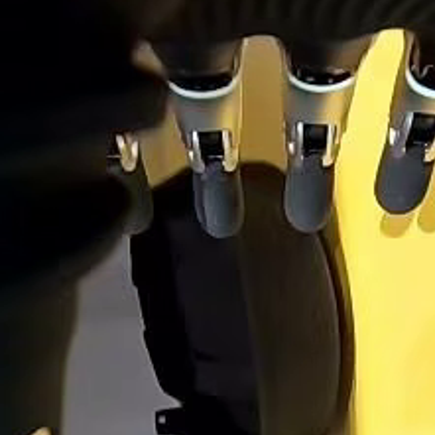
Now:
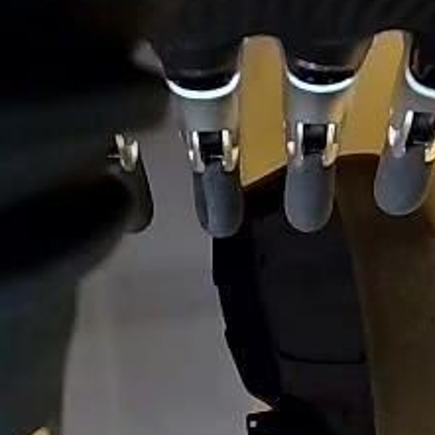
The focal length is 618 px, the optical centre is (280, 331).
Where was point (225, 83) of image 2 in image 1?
on the gripper
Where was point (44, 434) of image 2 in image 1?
on the gripper
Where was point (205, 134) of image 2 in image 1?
on the gripper
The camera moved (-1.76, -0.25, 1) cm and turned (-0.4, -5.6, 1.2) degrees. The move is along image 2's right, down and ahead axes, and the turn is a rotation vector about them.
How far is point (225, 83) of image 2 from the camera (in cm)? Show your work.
In image 1: it moves with the camera, so can't triangulate
Depth: about 13.9 cm
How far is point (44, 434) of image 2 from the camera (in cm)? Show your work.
In image 1: it moves with the camera, so can't triangulate
Depth: about 6.6 cm
